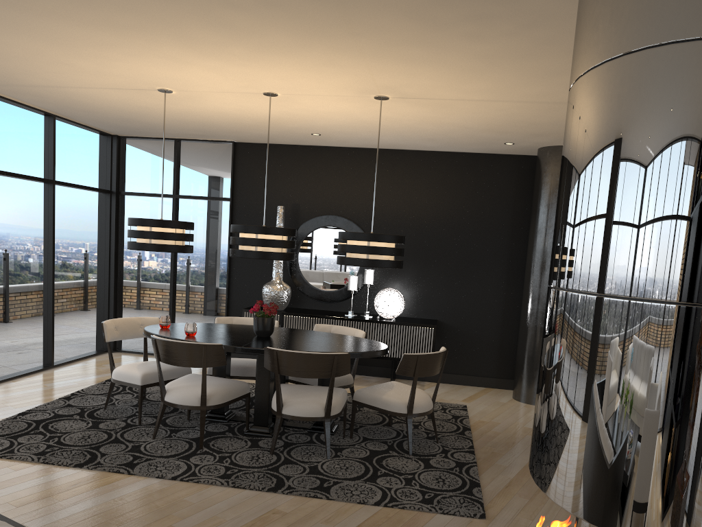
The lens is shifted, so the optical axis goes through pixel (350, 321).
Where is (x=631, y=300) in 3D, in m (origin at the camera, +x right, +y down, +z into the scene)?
(0.68, -0.05, 1.48)

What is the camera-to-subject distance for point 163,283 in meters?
7.72

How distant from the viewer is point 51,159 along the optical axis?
21.1ft

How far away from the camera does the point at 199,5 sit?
122 inches

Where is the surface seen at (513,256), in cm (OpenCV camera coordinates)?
(190, -75, 705)

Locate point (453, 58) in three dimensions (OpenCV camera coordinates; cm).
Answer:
(62, -160, 368)

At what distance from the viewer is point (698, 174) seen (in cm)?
138

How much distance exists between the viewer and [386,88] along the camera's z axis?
445 cm

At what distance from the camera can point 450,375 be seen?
729 centimetres

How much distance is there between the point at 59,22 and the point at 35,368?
13.6 ft

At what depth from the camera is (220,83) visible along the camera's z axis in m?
4.64

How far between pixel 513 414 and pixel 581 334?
4.71m

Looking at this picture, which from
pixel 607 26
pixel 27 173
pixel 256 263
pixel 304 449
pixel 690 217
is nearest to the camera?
pixel 690 217

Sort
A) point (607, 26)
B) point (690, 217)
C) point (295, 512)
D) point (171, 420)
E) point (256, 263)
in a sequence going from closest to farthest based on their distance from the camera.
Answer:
point (690, 217) → point (607, 26) → point (295, 512) → point (171, 420) → point (256, 263)

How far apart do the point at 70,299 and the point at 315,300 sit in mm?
2846

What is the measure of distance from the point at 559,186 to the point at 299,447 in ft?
10.8

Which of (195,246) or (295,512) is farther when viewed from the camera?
(195,246)

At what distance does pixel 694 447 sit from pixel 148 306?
7.23m

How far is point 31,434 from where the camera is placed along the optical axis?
14.8ft

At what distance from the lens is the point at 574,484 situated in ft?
5.31

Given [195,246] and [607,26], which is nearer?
[607,26]

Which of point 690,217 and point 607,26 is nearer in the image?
point 690,217

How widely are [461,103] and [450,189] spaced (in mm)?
2350
